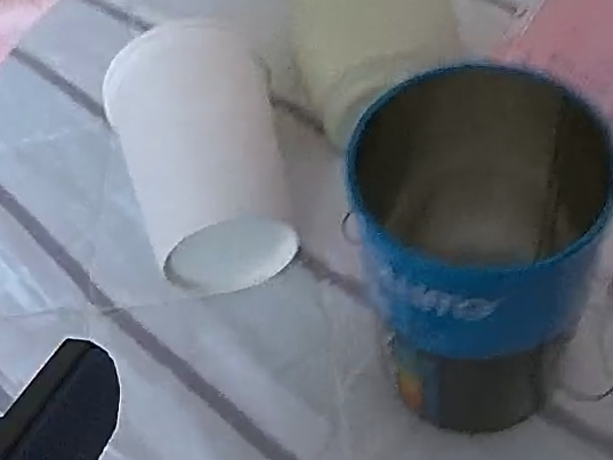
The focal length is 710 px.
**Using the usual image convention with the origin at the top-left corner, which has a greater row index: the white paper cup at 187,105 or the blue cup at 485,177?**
The blue cup.

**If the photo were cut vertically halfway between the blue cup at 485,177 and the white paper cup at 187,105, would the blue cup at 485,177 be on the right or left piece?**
Right.

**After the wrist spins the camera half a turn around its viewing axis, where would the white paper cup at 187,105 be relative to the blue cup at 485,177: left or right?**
Right.

